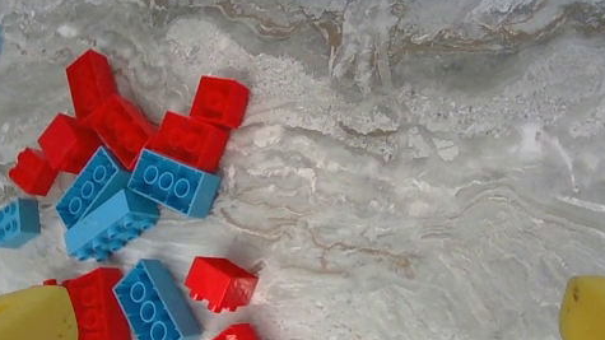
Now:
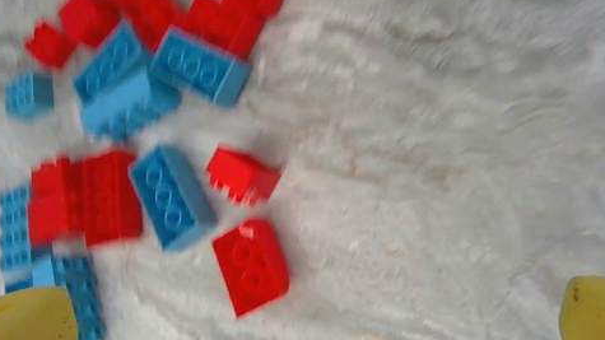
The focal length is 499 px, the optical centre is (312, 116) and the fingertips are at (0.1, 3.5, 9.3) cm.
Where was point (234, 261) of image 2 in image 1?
out of view
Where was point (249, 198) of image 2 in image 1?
[229, 303]
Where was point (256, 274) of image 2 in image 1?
out of view
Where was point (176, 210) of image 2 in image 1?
[161, 324]
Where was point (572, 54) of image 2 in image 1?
[505, 136]
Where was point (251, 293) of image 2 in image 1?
out of view
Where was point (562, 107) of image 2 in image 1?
[504, 186]
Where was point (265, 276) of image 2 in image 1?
out of view
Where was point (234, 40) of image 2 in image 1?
[204, 152]
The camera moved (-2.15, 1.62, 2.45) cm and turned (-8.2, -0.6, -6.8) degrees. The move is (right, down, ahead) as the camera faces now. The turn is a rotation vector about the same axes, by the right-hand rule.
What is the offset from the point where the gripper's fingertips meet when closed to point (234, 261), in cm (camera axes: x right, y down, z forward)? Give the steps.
Same point in image 1: out of view, so can't triangulate
Estimated depth ≈ 28.6 cm
Right of the camera = (x - centre x) × depth / focal length = (234 - 312) × 28.6 / 499 = -4.5 cm
Down from the camera = (y - centre y) × depth / focal length = (261 - 116) × 28.6 / 499 = 8.3 cm
Offset = (right, down, depth) - fingertips = (-4.5, 8.3, 28.6) - (0.1, 3.5, 9.3) = (-4.6, 4.8, 19.3) cm
Between the fingers? no
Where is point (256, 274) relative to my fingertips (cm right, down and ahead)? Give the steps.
Same point in image 1: out of view, so can't triangulate
Estimated depth ≈ 27.9 cm
Right of the camera = (x - centre x) × depth / focal length = (256 - 312) × 27.9 / 499 = -3.1 cm
Down from the camera = (y - centre y) × depth / focal length = (274 - 116) × 27.9 / 499 = 8.8 cm
Offset = (right, down, depth) - fingertips = (-3.1, 8.8, 27.9) - (0.1, 3.5, 9.3) = (-3.2, 5.3, 18.6) cm
Between the fingers? no
